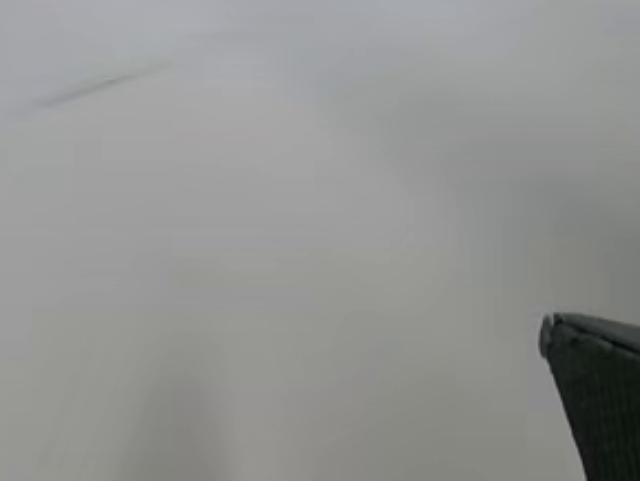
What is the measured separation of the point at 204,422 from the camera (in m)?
0.172

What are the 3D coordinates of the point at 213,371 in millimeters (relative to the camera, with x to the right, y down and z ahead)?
(-22, 28, 183)

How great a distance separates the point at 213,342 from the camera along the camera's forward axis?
7.51 inches

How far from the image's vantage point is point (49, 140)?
0.254 m

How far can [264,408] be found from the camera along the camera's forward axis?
17.7 cm

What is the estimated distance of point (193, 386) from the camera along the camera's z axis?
17.9 centimetres

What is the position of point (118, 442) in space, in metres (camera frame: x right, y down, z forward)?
(-0.039, 0.039, 0.164)

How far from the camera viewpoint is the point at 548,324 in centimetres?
11.0

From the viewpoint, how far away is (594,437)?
0.096 metres

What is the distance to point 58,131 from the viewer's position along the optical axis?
0.260m

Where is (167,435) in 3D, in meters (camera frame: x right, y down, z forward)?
(-0.030, 0.038, 0.167)

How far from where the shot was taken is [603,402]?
3.72 inches
